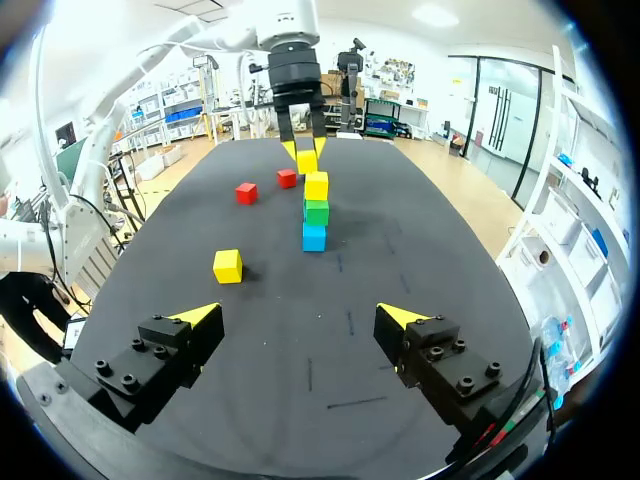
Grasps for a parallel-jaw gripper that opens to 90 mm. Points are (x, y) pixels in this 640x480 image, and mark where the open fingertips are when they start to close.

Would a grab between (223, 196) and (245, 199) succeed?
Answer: No

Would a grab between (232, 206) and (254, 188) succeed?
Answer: Yes

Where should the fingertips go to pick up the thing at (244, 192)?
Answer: [[237, 203], [258, 191]]

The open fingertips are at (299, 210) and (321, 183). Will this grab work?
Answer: Yes

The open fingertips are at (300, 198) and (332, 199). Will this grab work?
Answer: Yes

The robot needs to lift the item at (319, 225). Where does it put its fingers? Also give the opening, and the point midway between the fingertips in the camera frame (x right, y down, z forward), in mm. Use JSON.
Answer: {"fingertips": [[296, 198], [336, 201]], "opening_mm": 54, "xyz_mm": [14, -46, 290]}

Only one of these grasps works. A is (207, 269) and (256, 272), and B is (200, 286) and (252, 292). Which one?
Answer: A

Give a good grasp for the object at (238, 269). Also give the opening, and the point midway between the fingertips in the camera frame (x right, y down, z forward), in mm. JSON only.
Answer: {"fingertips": [[212, 272], [250, 270]], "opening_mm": 52, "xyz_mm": [-98, 49, 258]}

